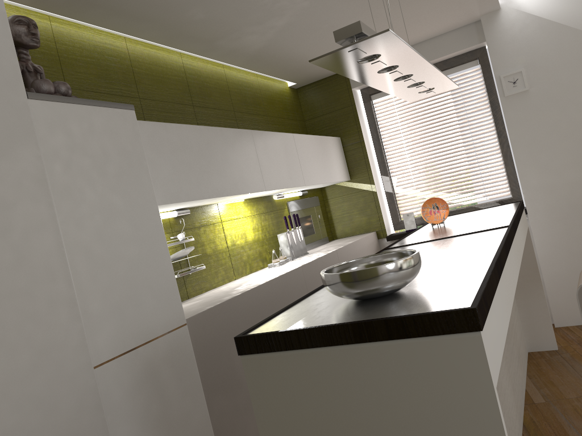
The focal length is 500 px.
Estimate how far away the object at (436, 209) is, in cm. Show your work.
Edge pixels: (421, 211), (449, 211)
Real size ≈ 18.7 cm
Apparent size = 449 - 421 = 28 px
Distance from the camera = focal length · real size / apparent size = 500 · 18.7 / 28 = 333.9 cm
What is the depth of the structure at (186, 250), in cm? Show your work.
Edge pixels: (180, 218), (199, 270)
Real size ≈ 32.8 cm
Apparent size = √((199 - 180)² + (270 - 218)²) = 55 px
Distance from the camera = focal length · real size / apparent size = 500 · 32.8 / 55 = 298.2 cm
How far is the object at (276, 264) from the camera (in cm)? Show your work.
Edge pixels: (267, 267), (288, 261)
Real size ≈ 15.9 cm
Apparent size = √((288 - 267)² + (267 - 261)²) = 22 px
Distance from the camera = focal length · real size / apparent size = 500 · 15.9 / 22 = 361.4 cm
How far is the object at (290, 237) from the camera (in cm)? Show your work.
Edge pixels: (284, 216), (293, 259)
Real size ≈ 34.6 cm
Apparent size = √((293 - 284)² + (259 - 216)²) = 44 px
Distance from the camera = focal length · real size / apparent size = 500 · 34.6 / 44 = 393.2 cm
